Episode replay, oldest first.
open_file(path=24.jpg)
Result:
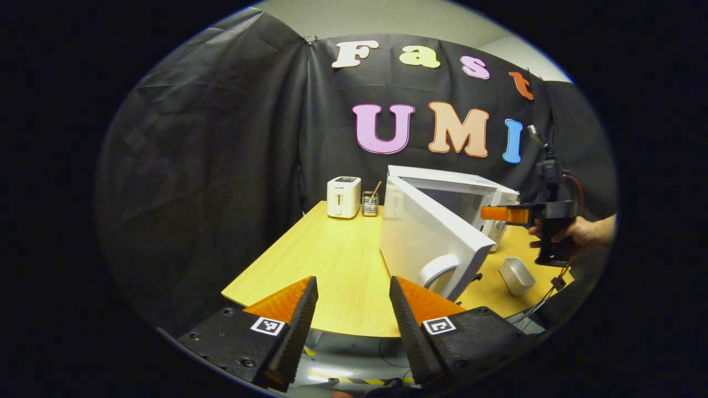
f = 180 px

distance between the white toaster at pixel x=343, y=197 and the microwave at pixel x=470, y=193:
17.7 inches.
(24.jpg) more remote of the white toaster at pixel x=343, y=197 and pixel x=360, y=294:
The white toaster at pixel x=343, y=197.
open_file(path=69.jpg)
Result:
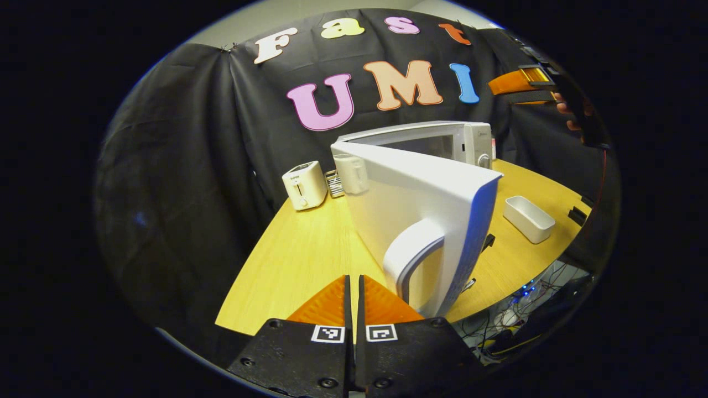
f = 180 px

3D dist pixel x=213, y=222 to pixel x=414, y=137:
26.5 inches.
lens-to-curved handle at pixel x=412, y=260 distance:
3.8 inches.
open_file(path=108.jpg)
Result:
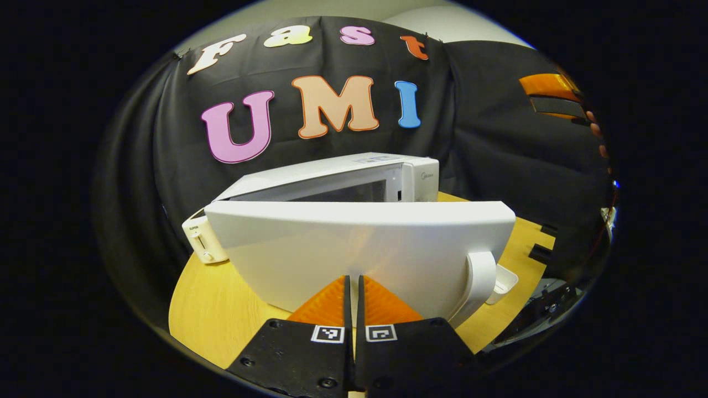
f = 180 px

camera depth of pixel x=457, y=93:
29.5 inches.
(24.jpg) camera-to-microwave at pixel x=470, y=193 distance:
17.6 inches.
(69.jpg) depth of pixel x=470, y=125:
12.7 inches.
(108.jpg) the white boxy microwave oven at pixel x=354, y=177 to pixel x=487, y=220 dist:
8.3 inches.
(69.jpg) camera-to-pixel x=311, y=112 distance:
27.8 inches.
